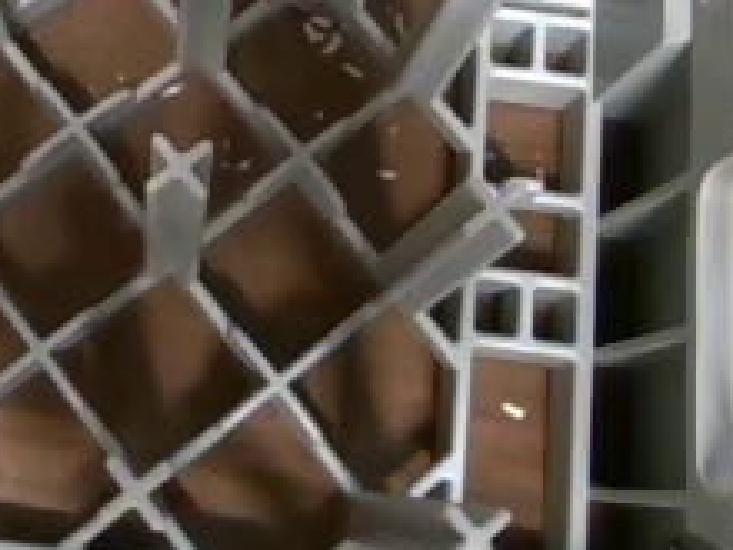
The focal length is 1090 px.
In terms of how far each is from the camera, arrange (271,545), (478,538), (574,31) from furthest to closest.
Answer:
(574,31), (271,545), (478,538)

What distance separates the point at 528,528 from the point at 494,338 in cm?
4.4

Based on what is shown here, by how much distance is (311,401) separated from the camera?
26.1 centimetres

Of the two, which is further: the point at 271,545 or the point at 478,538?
the point at 271,545

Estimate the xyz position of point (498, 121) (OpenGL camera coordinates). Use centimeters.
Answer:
(3.2, 3.9, -28.3)

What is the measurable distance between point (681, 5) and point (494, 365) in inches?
3.62

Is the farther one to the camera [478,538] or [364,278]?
[364,278]

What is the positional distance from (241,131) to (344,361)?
62 mm

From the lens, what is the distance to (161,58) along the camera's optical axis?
0.27 m

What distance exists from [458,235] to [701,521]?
0.07 m

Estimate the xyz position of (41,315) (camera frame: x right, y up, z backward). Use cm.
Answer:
(-7.8, -1.0, -25.2)

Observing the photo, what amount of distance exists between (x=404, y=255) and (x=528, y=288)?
1.53 inches

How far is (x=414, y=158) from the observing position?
0.913ft

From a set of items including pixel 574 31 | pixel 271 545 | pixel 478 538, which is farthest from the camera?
pixel 574 31

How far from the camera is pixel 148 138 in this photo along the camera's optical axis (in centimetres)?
26.5

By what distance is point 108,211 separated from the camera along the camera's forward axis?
0.26m

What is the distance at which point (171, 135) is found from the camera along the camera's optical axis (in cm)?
26.6

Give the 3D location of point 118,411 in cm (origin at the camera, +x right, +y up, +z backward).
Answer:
(-5.9, -3.2, -25.2)

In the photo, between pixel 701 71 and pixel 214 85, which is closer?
pixel 701 71

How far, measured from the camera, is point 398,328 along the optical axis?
0.880 ft

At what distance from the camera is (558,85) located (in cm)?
27.9

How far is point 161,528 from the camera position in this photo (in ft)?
0.80

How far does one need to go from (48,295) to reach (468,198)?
110 millimetres
